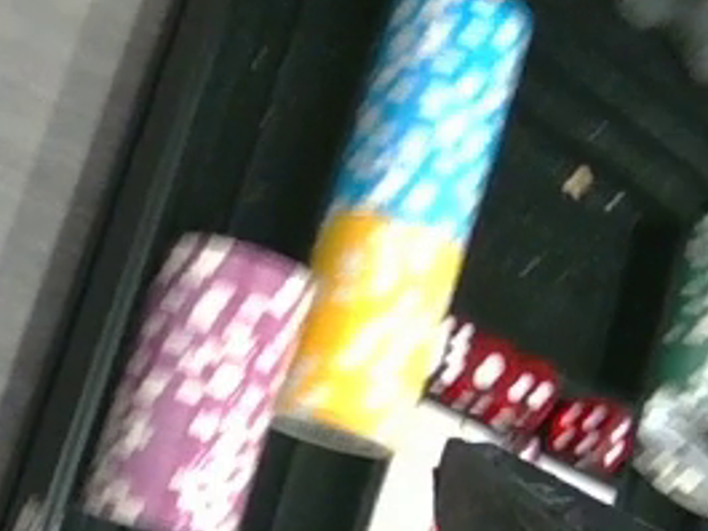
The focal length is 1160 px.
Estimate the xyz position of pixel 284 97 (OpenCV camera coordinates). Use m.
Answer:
(-0.020, -0.046, 0.320)

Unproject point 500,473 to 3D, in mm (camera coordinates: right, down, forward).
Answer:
(15, 22, 129)

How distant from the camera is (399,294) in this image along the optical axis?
11.91 inches

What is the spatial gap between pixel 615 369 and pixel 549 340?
30mm

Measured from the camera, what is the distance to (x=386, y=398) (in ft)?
0.98

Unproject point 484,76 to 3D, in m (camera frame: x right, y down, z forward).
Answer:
(0.033, -0.050, 0.323)

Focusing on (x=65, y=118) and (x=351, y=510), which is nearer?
(x=65, y=118)

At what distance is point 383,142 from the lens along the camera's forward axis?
1.031 ft

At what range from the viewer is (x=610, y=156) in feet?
1.27

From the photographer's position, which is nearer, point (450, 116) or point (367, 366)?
point (367, 366)

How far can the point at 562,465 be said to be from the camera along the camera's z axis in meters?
0.38

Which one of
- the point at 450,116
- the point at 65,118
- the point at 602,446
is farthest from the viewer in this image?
the point at 602,446

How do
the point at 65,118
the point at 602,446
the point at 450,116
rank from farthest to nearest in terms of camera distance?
1. the point at 602,446
2. the point at 450,116
3. the point at 65,118

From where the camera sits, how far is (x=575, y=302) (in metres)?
0.41

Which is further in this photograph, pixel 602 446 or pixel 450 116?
pixel 602 446

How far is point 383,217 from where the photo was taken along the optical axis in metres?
0.31

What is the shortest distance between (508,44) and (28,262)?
143 millimetres

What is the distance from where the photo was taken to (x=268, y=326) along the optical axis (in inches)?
10.83

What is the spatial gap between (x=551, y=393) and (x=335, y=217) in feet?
0.34

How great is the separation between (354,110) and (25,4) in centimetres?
9.4

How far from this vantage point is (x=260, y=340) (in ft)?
0.90

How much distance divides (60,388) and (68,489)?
0.03 metres

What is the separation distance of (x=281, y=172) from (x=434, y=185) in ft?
0.13
